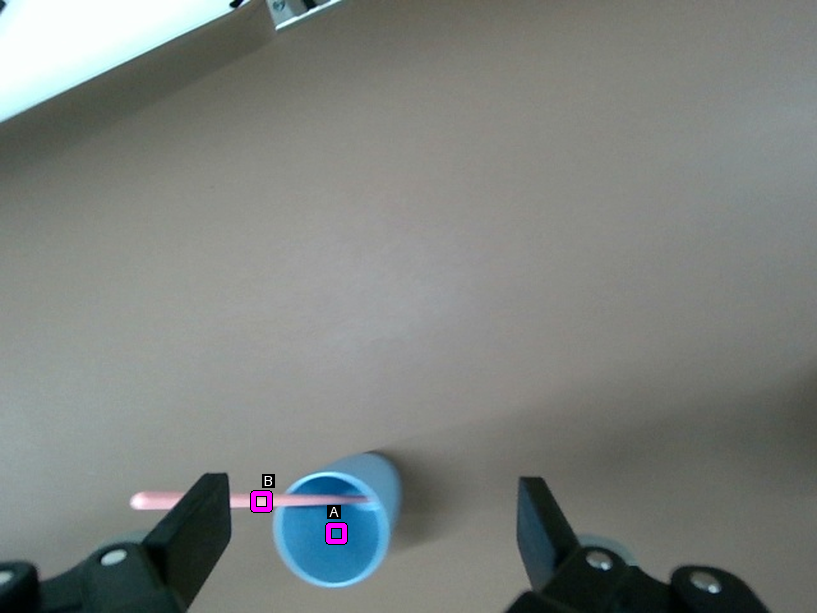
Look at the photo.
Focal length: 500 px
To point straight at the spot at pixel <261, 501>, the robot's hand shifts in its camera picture down.
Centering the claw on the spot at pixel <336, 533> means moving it 46 millimetres left and 140 millimetres down.
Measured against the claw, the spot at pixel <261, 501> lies left.
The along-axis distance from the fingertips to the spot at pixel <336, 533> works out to 205 millimetres.
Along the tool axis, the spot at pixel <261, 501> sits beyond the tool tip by 154 millimetres.
